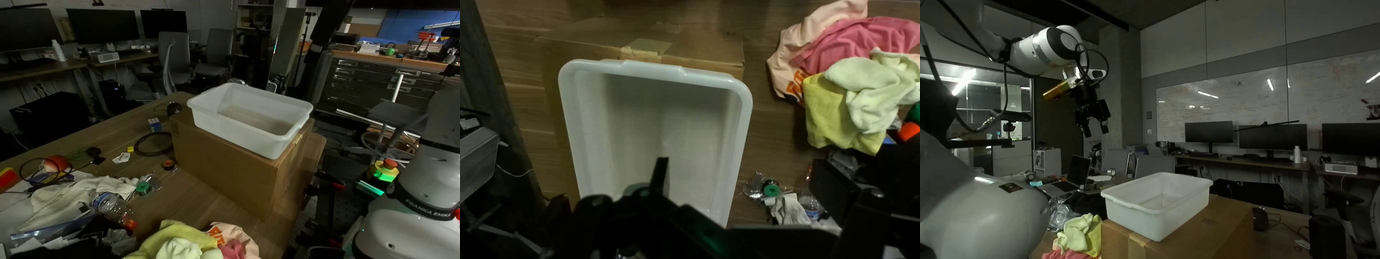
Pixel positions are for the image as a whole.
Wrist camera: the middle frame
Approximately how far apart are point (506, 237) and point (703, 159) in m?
2.689

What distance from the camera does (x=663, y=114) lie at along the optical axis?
1.565ft

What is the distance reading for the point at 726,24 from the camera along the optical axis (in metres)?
0.628

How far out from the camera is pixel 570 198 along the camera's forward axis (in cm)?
64.2

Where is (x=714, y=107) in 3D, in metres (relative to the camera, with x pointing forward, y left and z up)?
(0.452, -0.040, 0.041)

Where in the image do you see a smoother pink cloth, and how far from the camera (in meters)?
(854, 39), 0.565 meters

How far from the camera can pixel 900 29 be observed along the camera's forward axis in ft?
1.817

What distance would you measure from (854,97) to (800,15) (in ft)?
0.722

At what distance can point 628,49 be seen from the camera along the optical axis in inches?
16.86

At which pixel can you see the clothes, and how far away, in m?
[854,78], 0.541 m

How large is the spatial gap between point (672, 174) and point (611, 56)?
0.827 ft

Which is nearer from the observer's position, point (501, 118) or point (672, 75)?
point (672, 75)

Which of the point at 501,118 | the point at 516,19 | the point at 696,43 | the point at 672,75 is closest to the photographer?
the point at 672,75

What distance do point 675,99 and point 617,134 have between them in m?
0.144

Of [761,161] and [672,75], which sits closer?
[672,75]

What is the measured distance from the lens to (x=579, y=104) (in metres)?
0.402

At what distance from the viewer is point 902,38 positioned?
55.0 cm

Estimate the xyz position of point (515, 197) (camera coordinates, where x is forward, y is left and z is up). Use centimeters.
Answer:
(223.1, 148.2, -56.1)

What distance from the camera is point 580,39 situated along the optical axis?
0.446m
